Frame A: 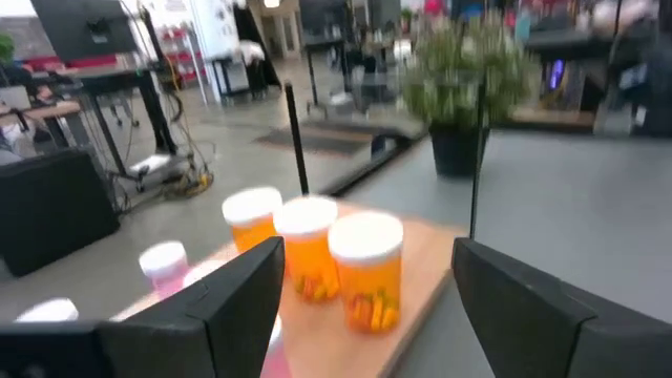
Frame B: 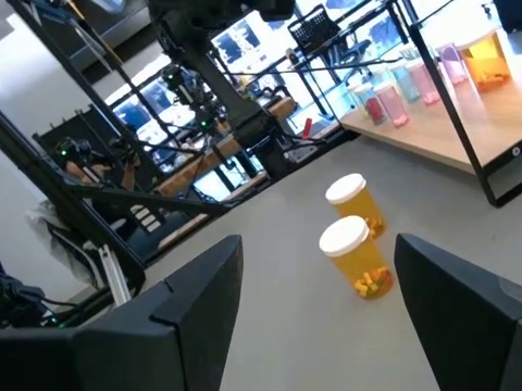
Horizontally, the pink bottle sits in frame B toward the right.
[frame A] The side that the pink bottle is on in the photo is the left.
